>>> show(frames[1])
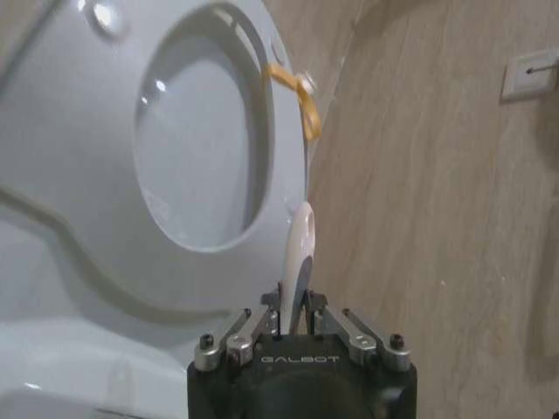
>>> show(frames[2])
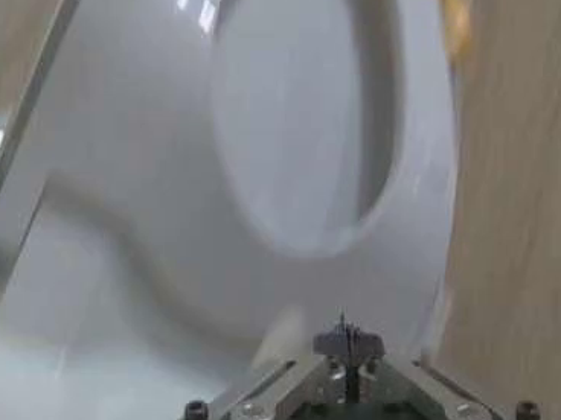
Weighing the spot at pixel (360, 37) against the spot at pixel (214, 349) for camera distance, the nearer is the spot at pixel (214, 349).
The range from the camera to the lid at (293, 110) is 0.496m.
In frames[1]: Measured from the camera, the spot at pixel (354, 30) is 1.128m away.
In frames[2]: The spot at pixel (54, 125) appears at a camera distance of 0.331m.
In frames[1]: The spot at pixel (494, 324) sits 0.482m from the camera.
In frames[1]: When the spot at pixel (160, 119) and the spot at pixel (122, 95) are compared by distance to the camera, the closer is the spot at pixel (122, 95).
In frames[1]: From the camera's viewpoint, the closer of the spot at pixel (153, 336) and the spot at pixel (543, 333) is the spot at pixel (153, 336).
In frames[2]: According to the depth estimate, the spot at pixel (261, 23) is 0.486m from the camera.
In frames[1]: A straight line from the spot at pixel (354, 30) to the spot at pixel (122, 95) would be 1.058m long.
